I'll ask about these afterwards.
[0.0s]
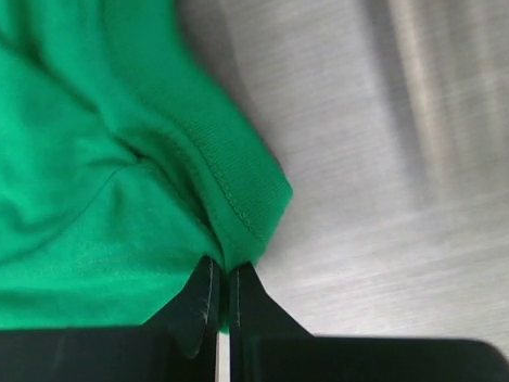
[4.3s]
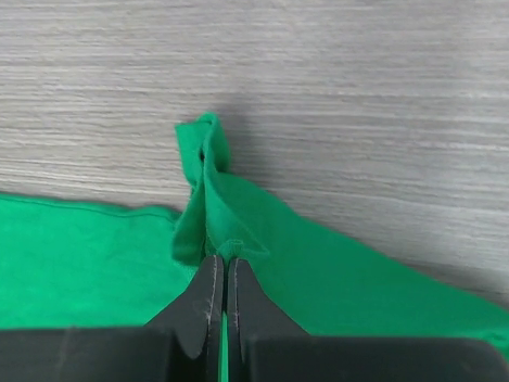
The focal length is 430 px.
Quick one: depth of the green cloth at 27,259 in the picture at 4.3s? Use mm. 276 millimetres
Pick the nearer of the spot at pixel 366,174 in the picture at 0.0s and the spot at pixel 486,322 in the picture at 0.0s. The spot at pixel 366,174 in the picture at 0.0s
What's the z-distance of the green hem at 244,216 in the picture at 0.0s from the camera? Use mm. 140 millimetres
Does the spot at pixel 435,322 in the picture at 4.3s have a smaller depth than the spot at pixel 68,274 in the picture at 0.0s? Nope
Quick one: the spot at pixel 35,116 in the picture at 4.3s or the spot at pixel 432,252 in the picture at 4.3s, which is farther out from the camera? The spot at pixel 35,116 in the picture at 4.3s
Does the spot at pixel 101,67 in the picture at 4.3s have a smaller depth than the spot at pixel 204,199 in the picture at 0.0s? Nope
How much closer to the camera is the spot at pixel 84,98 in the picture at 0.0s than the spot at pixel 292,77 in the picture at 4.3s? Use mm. 113 millimetres
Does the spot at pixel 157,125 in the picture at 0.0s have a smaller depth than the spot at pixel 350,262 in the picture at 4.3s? Yep
